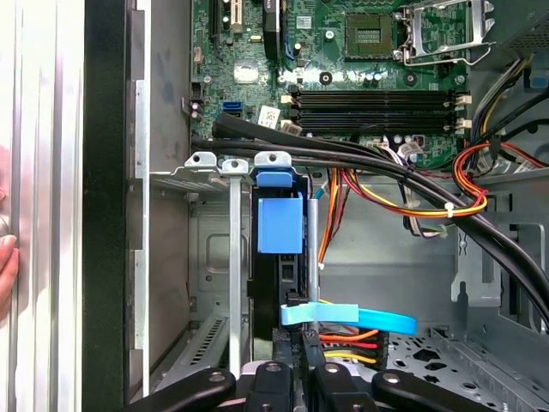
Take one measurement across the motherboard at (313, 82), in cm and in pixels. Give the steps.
Physical size: about 24.4 cm
Opposite edges: (192, 80), (467, 85)
Size in the image = sqrt((467 - 192)^2 + (85 - 80)^2) = 275 px
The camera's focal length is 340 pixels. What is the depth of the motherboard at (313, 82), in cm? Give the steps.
Distance = focal length * physical size / size in the image = 340 * 24.4 / 275 = 30.2 cm
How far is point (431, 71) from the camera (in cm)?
29.8
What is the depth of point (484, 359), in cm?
26.0
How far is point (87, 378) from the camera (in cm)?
14.3
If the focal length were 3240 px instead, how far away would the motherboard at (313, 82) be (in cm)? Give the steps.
Distance = focal length * physical size / size in the image = 3240 * 24.4 / 275 = 287.5 cm
